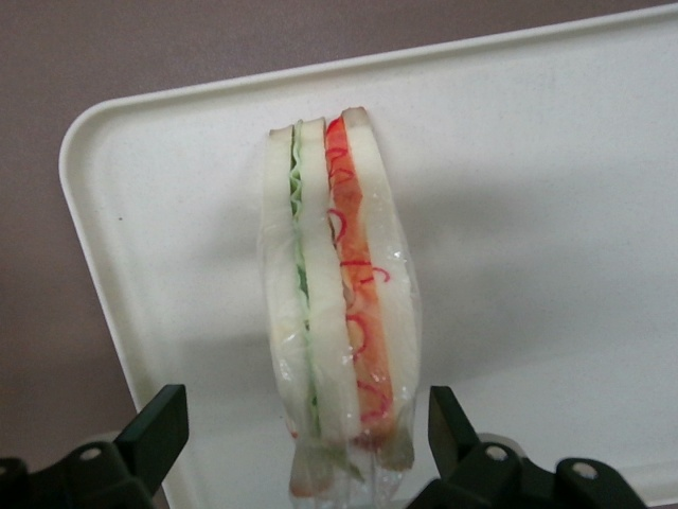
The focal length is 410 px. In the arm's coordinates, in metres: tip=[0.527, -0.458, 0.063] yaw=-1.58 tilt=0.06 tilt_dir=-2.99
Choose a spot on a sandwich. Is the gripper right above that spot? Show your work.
Sandwich: pixel (340, 296)
Spot straight below the gripper: (311, 391)
Offset right in the image ≈ 0.012 m
Offset up in the image ≈ 0.046 m
Image right, in the arm's axes = (cos(yaw), sin(yaw)) = (cos(-1.58), sin(-1.58)) = (-0.009, -1.000)
Image up, in the arm's axes = (-sin(yaw), cos(yaw)) = (1.000, -0.009)
Move = offset right × image right + offset up × image up = 0.012 × (-0.009, -1.000) + 0.046 × (1.000, -0.009) = (0.046, -0.012) m
Goal = tip + move = (0.527, -0.458) + (0.046, -0.012) = (0.573, -0.470) m
Distance to move = √(0.046² + (-0.012)²) = 0.048 m
Lined up (within 0.02 m)? 0.048 ≥ 0.02, so no
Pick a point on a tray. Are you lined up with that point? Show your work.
Tray: pixel (529, 211)
Spot straight below the gripper: (311, 391)
Offset right in the image ≈ 0.108 m
Offset up in the image ≈ 0.064 m
Image right, in the arm's axes = (cos(yaw), sin(yaw)) = (cos(-1.58), sin(-1.58)) = (-0.009, -1.000)
Image up, in the arm's axes = (-sin(yaw), cos(yaw)) = (1.000, -0.009)
Move = offset right × image right + offset up × image up = 0.108 × (-0.009, -1.000) + 0.064 × (1.000, -0.009) = (0.063, -0.109) m
Goal = tip + move = (0.527, -0.458) + (0.063, -0.109) = (0.590, -0.567) m
Distance to move = √(0.063² + (-0.109)²) = 0.126 m
Lined up (within 0.02 m)? 0.126 ≥ 0.02, so no
